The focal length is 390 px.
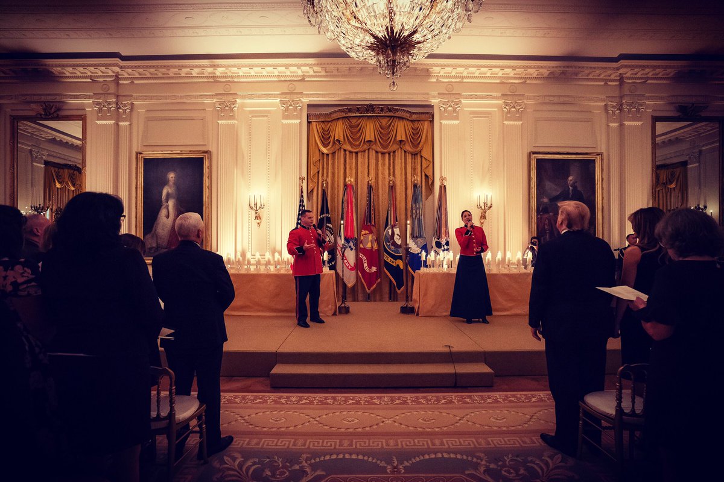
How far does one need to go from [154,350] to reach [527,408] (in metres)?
3.10

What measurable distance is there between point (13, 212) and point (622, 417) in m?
3.31

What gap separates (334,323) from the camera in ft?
19.5

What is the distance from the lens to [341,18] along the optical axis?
13.6ft

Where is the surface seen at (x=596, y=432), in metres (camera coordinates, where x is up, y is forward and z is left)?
(-1.33, 2.70, -1.62)

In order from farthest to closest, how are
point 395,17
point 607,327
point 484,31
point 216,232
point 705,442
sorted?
point 216,232, point 484,31, point 395,17, point 607,327, point 705,442

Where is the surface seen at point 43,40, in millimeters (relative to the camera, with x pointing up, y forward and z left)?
(3688, 7164, 5833)

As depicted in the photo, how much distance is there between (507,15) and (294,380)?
21.3 ft

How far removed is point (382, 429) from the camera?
10.2ft

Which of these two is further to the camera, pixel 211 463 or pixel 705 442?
pixel 211 463

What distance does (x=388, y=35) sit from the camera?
4.01 m

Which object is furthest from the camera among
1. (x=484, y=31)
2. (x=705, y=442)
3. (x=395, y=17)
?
(x=484, y=31)

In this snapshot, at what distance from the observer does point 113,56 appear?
758 centimetres

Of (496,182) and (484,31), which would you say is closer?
(484,31)

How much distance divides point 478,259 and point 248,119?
5456mm

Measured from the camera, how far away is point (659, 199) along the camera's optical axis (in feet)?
32.0

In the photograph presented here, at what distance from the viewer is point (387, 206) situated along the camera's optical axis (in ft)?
27.6

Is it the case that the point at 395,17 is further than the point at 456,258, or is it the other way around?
the point at 456,258

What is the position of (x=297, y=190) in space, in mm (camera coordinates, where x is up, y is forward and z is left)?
(1038, 8055, 1337)

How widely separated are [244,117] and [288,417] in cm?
658

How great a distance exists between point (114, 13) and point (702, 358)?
8367 mm

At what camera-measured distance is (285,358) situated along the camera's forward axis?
4.37m

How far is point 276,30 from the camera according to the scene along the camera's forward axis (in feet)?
22.4
